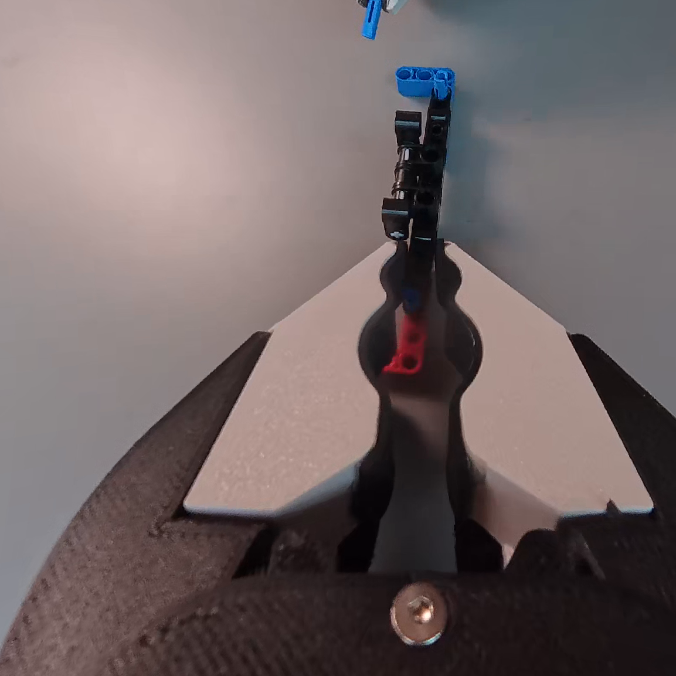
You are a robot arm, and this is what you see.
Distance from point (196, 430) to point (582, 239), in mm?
Around 134 millimeters
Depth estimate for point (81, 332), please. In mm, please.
Around 184 millimeters
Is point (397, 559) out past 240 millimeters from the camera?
No
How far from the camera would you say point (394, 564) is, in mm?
Around 141 millimeters
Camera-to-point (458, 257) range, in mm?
Around 117 millimeters
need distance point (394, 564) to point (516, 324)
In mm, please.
Around 83 millimeters
